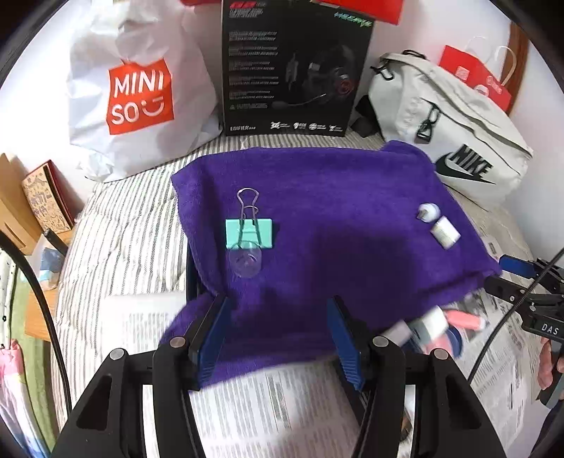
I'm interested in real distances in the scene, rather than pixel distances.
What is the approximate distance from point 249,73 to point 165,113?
0.13m

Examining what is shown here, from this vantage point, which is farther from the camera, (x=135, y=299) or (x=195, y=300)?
(x=135, y=299)

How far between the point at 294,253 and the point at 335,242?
0.142 ft

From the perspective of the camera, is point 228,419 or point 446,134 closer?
point 228,419

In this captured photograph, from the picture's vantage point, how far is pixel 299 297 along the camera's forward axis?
0.576ft

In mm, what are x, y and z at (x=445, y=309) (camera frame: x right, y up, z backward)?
(177, -70, -172)

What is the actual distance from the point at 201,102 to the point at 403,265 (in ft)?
1.04

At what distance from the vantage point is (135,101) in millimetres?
156

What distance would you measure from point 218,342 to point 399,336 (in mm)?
127

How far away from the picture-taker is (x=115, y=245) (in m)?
0.20

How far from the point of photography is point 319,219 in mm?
222

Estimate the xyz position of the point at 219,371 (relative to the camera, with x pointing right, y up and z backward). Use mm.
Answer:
(-40, -87, -126)

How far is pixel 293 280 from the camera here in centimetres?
18.4

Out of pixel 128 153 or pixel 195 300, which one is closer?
pixel 195 300

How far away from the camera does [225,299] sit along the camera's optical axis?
0.359 ft

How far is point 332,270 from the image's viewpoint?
0.628 ft

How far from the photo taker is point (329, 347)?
134 mm

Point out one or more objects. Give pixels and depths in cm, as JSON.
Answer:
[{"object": "purple towel", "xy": [318, 210], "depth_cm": 22.9}, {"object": "teal binder clip", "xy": [249, 234], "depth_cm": 19.2}]
